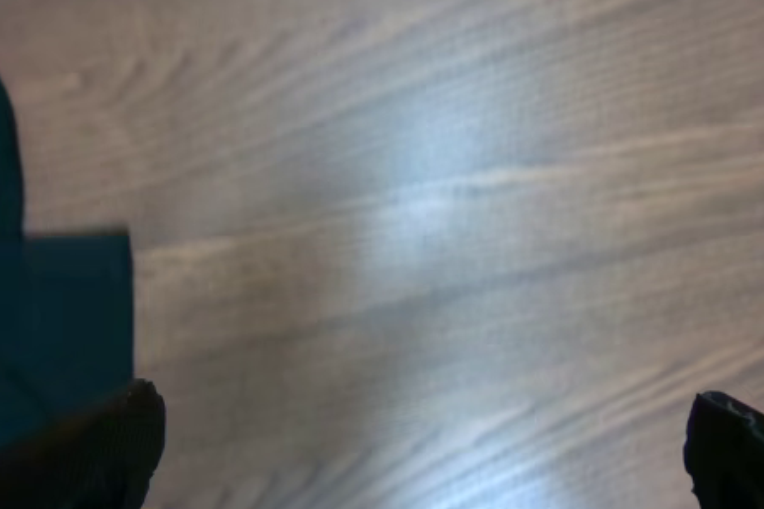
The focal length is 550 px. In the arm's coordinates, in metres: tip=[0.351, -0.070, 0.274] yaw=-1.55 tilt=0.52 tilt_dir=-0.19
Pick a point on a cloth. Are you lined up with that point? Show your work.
Cloth: at (5, 306)
Going straight down, the gripper lands at: (377, 286)
Error right in the image ~ -0.227 m
Error up in the image ~ -0.010 m
Image right, in the arm's axes = (cos(yaw), sin(yaw)) = (cos(-1.55), sin(-1.55)) = (0.021, -1.000)
Image up, in the arm's axes = (-sin(yaw), cos(yaw)) = (1.000, 0.021)
Move = error right * image right + error up * image up = -0.227 * (0.021, -1.000) + (-0.010) * (1.000, 0.021) = (-0.015, 0.227) m
Goal = tip + move = (0.351, -0.070) + (-0.015, 0.227) = (0.336, 0.157) m
Distance to move = sqrt((-0.015)**2 + 0.227**2) = 0.227 m
Lined up (within 0.02 m)? 0.227 >= 0.02, so no
